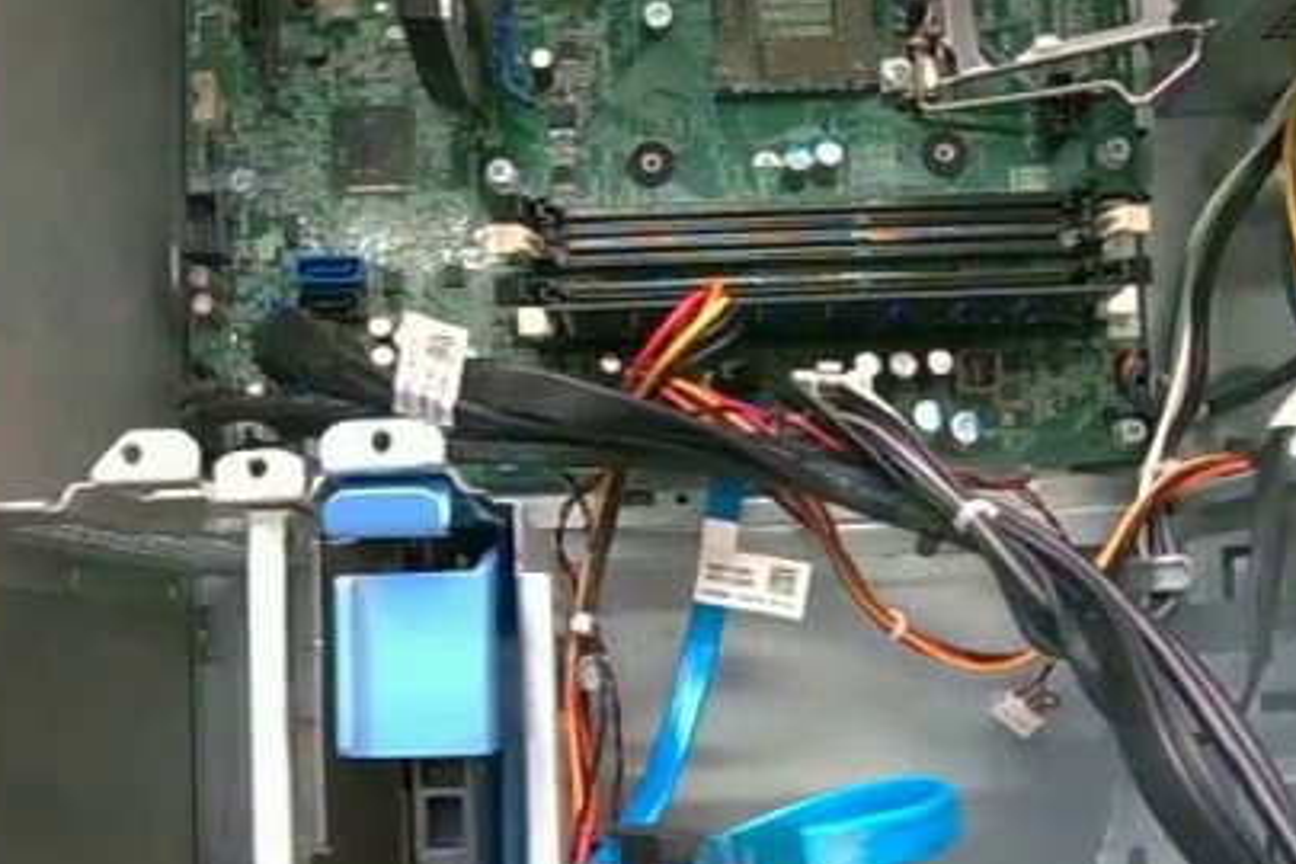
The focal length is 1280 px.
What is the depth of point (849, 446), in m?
0.266
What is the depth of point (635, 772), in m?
0.331
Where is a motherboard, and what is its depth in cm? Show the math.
Location: (539, 75)
Edges: (190, 140), (1137, 140)
Size in the image = 1137 - 190 = 947 px
True size ≈ 24.2 cm
Depth = focal length × true size / size in the image = 1280 × 24.2 / 947 = 32.7 cm
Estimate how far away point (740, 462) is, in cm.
25.8
